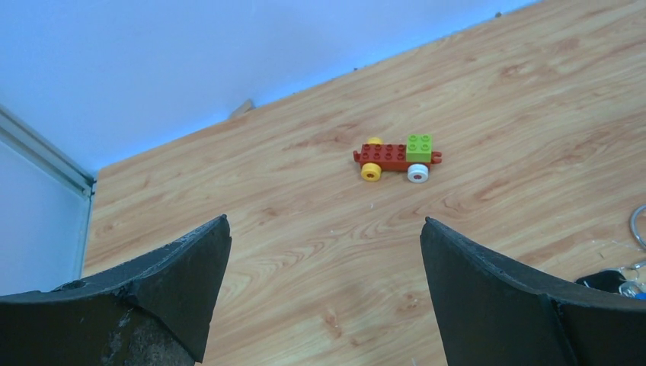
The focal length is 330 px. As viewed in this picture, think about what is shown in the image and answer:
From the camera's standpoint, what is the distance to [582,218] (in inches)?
14.94

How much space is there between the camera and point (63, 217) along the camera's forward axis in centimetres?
53.6

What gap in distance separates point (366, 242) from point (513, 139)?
0.852ft

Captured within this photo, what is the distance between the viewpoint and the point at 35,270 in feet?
1.49

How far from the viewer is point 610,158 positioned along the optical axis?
417 mm

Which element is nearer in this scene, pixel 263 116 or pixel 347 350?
pixel 347 350

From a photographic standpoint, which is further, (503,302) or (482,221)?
(482,221)

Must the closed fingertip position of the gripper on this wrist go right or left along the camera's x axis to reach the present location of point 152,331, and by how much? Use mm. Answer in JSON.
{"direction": "left", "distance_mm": 43}

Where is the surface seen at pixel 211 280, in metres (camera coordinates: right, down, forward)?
(-0.044, 0.036, 0.124)

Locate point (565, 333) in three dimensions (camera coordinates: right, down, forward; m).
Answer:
(0.044, 0.027, 0.060)

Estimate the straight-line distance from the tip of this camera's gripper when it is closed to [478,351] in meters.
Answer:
0.08

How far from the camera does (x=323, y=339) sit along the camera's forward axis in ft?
1.18

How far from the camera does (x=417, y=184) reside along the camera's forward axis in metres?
0.45

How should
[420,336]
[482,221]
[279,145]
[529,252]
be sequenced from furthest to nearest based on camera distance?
[279,145]
[482,221]
[529,252]
[420,336]

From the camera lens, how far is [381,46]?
63.3 centimetres

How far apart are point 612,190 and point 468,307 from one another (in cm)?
41.9

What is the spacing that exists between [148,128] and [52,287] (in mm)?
291

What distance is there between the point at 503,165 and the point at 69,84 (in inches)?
25.68

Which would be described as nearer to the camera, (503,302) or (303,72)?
(503,302)

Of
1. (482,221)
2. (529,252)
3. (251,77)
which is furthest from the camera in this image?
(251,77)

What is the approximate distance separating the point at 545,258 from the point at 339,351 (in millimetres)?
249

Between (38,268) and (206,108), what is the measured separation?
1.149 feet

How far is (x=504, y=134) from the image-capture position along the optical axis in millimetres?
473

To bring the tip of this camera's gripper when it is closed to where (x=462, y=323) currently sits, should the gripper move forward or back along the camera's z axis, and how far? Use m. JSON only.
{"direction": "back", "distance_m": 0.046}

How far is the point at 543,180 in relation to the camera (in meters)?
0.42

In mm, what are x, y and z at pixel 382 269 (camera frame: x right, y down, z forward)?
(63, 99, 392)

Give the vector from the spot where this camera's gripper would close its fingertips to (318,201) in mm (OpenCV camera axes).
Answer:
(-14, 5, 320)
